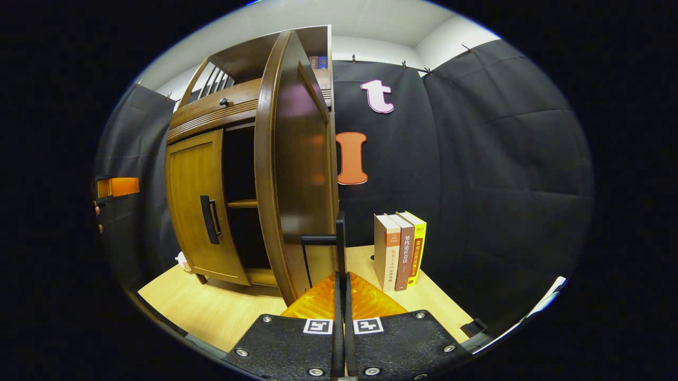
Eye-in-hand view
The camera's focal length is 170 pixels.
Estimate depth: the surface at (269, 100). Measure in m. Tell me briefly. Roughly 0.106 meters.
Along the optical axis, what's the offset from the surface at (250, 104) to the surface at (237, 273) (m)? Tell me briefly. 0.082 meters, approximately.
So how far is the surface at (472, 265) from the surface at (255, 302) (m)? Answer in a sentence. My estimate is 1.100 meters.
